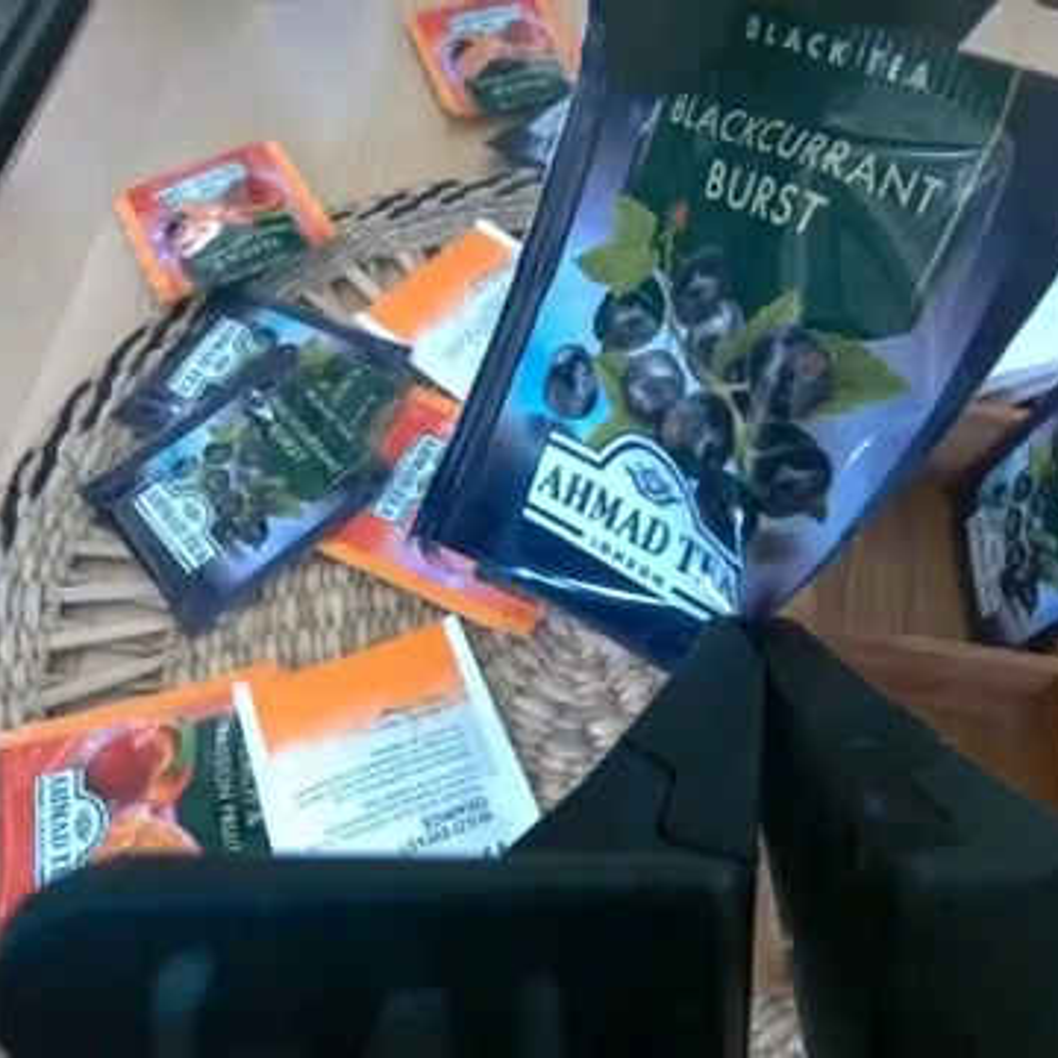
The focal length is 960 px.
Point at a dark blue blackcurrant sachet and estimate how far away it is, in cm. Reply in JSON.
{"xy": [792, 254], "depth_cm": 10.4}
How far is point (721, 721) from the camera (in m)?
0.080
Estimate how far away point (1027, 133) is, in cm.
9.5
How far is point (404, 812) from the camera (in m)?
0.249
